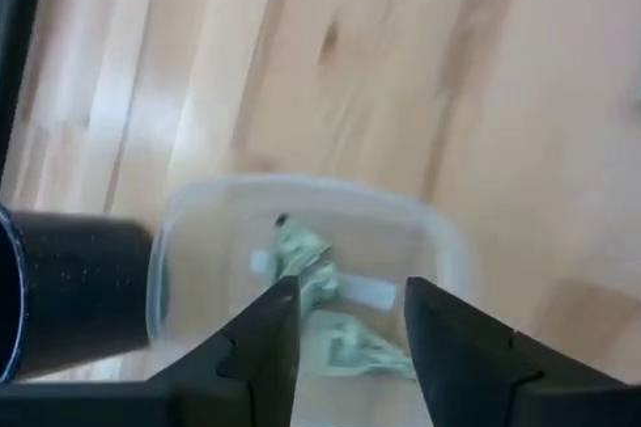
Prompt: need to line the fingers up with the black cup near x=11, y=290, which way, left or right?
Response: Left, judging by the image.

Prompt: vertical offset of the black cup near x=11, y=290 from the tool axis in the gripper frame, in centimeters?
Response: Go 6.8 centimeters down.

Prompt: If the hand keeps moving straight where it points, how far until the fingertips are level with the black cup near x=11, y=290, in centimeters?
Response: The black cup near x=11, y=290 is 12.4 centimeters ahead.

